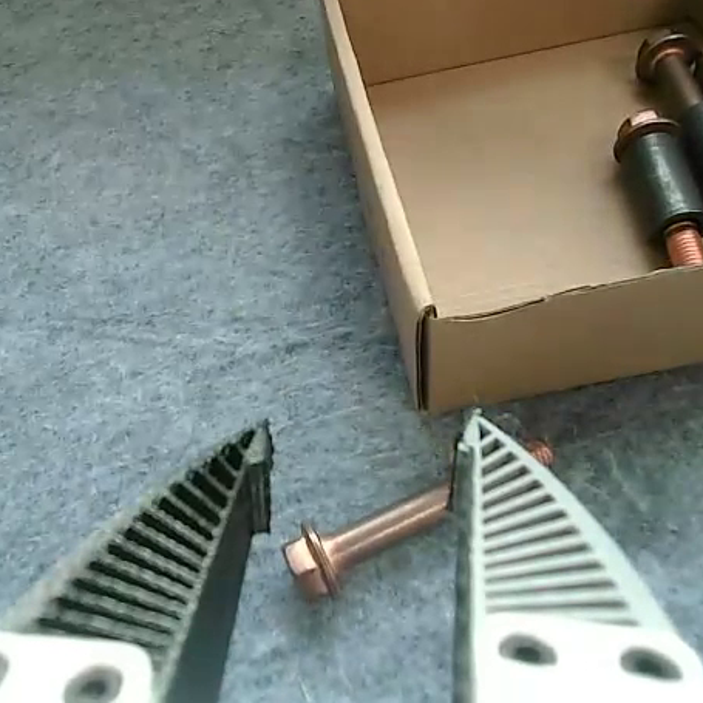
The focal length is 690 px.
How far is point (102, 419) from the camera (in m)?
0.217
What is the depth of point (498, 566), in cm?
9.0
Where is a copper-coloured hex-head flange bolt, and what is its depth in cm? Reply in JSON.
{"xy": [649, 155], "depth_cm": 22.0}
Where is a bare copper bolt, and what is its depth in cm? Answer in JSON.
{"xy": [317, 560], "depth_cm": 16.8}
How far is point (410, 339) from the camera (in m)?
0.180
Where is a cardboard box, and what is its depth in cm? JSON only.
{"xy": [489, 88], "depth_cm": 27.1}
